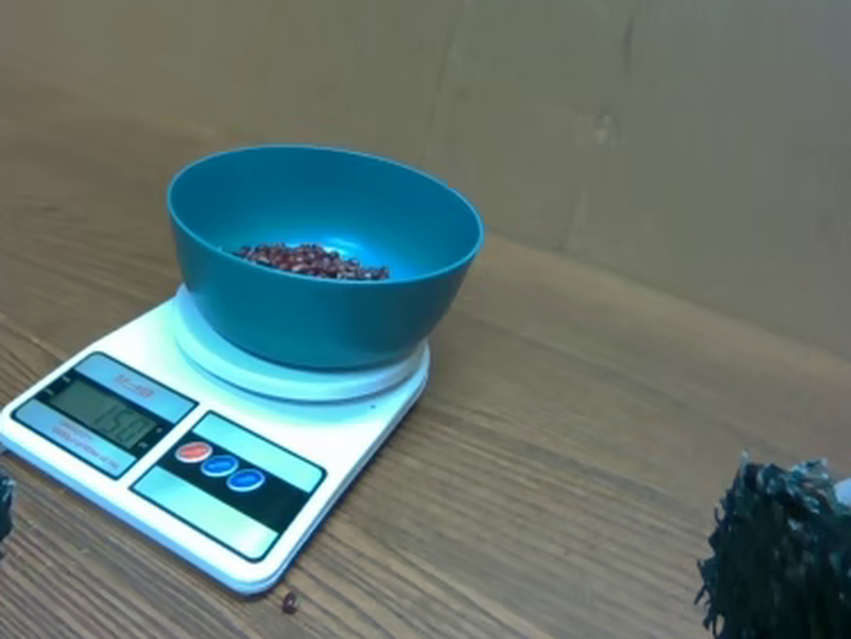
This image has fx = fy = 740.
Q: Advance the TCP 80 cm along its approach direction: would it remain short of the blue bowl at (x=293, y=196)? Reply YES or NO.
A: NO
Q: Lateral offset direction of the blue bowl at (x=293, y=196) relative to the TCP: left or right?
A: left
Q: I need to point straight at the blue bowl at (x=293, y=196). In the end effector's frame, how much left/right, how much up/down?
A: 5.1 cm to the left, 10.2 cm down
